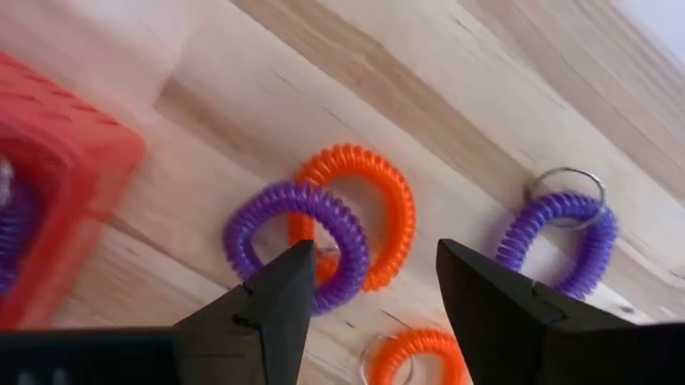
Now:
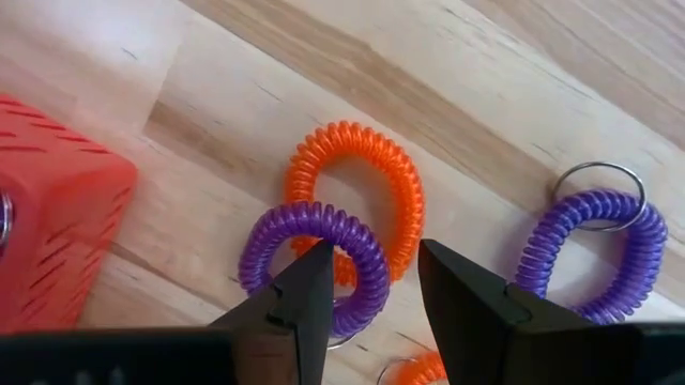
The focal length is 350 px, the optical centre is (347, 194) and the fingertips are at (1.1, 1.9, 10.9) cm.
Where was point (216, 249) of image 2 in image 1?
[216, 226]
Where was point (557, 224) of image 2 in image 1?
[531, 219]
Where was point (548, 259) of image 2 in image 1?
[521, 249]
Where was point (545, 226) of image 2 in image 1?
[521, 221]
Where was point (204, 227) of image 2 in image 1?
[207, 205]
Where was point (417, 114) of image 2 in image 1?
[420, 113]
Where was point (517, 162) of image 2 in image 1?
[502, 162]
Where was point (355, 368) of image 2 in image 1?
[341, 343]
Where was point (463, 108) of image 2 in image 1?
[461, 111]
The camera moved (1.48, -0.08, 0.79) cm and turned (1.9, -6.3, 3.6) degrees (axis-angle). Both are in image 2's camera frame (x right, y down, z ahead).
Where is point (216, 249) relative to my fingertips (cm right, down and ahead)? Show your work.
Match in image 1: (216, 226)
Lens distortion: small
With the camera's turn undone = (216, 226) rotated by (-1.9, 6.3, -3.6) degrees = (260, 243)
Parallax in x = 260 - 216 = 44 px
Pixels from centre = 260 - 347 = -87 px
Depth = (focal length * move right - pixels from centre * move ahead) / parallax = (350 * 1.48 - (-87) * 0.79) / 44 = (518 - (-68.73)) / 44 = 586.73 / 44 = 13.3 cm
Right of the camera = (x - centre x) * depth / focal length = (216 - 347) * 13.3 / 350 = -5.0 cm
Down from the camera = (y - centre y) * depth / focal length = (249 - 194) * 13.3 / 350 = 2.1 cm
Offset = (right, down, depth) - fingertips = (-5.0, 2.1, 13.3) - (1.1, 1.9, 10.9) = (-6.1, 0.2, 2.4) cm
Is that point where the fingertips would close? no
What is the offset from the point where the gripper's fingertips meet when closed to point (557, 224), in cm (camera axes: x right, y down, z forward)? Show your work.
Match in image 1: (531, 219)
Lens distortion: small
With the camera's turn undone = (531, 219) rotated by (-1.9, 6.3, -3.6) degrees = (586, 219)
Parallax in x = 586 - 557 = 29 px
Pixels from centre = 586 - 347 = 239 px
Depth = (focal length * move right - pixels from centre * move ahead) / parallax = (350 * 1.48 - 239 * 0.79) / 29 = (518 - 188.81) / 29 = 329.19 / 29 = 11.4 cm
Right of the camera = (x - centre x) * depth / focal length = (557 - 347) * 11.4 / 350 = 6.8 cm
Down from the camera = (y - centre y) * depth / focal length = (224 - 194) * 11.4 / 350 = 1.0 cm
Offset = (right, down, depth) - fingertips = (6.8, 1.0, 11.4) - (1.1, 1.9, 10.9) = (5.7, -0.9, 0.5) cm
Is that point where the fingertips would close? no
